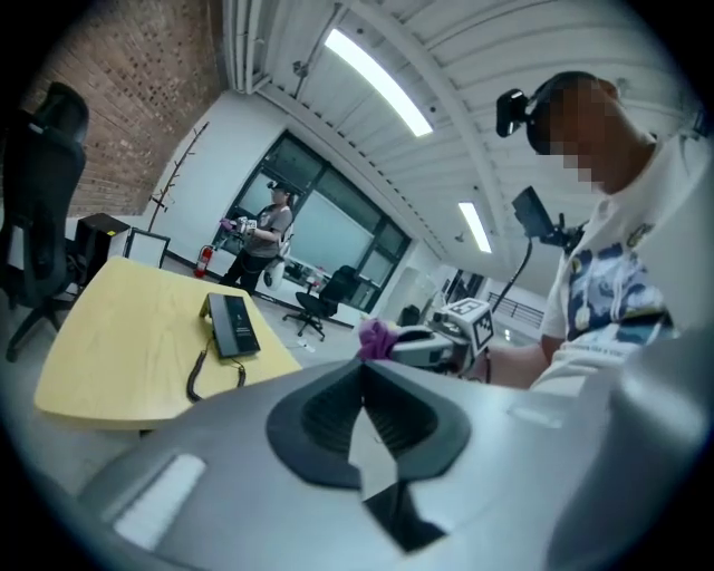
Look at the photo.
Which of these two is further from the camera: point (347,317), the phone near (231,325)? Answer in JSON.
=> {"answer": "point (347,317)"}
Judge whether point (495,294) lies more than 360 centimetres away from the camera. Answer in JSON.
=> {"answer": true}
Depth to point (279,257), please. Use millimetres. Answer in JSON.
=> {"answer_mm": 1693}
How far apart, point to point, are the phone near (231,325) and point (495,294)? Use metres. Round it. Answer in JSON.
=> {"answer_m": 9.48}
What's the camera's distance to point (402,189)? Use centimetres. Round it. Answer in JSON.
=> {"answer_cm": 279}
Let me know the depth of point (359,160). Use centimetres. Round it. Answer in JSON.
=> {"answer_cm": 247}
